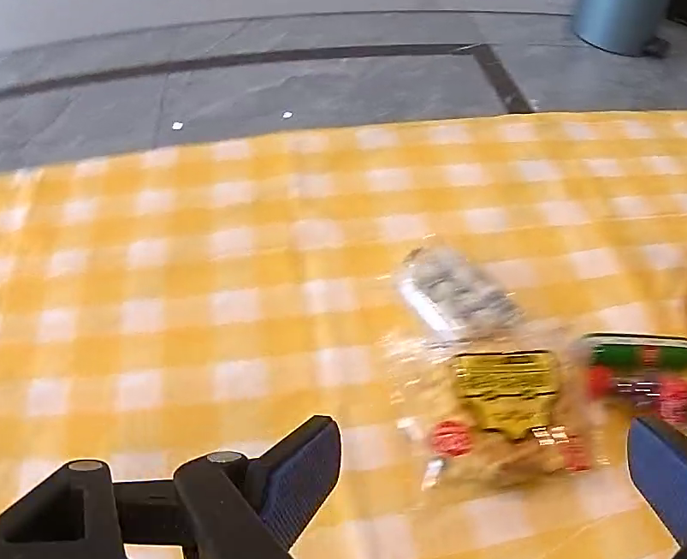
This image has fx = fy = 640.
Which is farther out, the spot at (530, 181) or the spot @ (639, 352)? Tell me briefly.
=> The spot at (530, 181).
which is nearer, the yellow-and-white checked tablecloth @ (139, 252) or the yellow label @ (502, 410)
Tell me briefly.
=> The yellow label, by the look of it.
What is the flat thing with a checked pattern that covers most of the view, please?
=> A cloth
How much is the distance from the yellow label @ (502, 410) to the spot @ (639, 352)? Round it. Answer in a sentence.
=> My estimate is 9 centimeters.
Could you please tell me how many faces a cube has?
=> Six faces
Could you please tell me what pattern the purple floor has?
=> The floor is actually grey rather than purple, with dark bands running across it.
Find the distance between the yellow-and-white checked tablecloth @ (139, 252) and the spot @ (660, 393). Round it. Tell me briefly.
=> Around 34 centimeters.
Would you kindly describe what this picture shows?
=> A gripper is held over a yellow-and-white checked cloth with a few packaged items on it, and a grey floor lies beyond.
